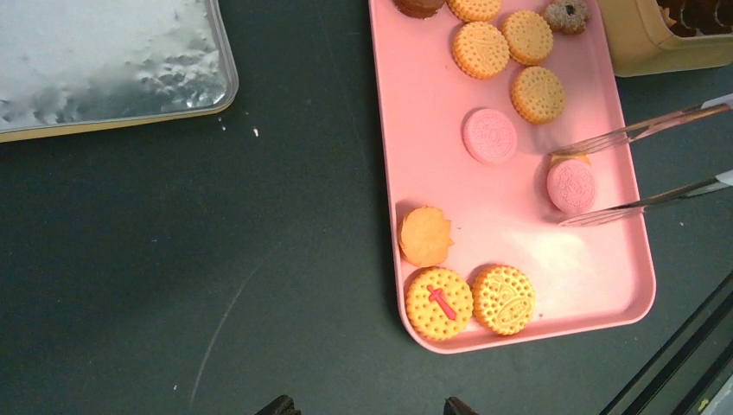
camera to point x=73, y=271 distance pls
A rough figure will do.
Somewhere near 21cm.
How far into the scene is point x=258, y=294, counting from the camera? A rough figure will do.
Somewhere near 23cm.
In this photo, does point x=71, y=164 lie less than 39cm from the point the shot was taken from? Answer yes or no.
yes
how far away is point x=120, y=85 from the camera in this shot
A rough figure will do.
I'd estimate 23cm.
